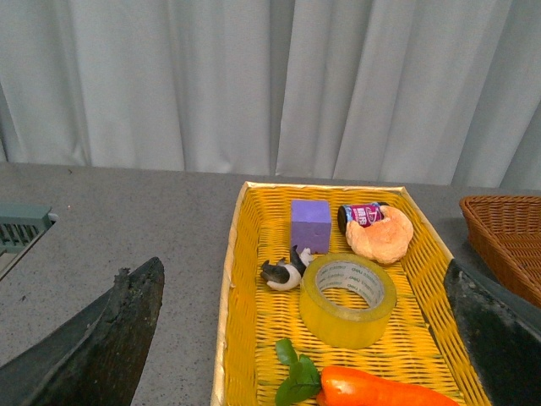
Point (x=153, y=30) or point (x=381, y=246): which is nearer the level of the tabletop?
point (x=381, y=246)
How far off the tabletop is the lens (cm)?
34.4 centimeters
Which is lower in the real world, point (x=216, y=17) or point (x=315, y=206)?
point (x=315, y=206)
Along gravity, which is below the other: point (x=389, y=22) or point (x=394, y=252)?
point (x=394, y=252)
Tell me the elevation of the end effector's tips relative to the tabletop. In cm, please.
27.4 centimeters
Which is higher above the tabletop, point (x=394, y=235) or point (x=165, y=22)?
point (x=165, y=22)
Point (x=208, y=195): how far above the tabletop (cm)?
0.0 centimeters
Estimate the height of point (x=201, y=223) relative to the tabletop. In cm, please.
0.0 centimeters
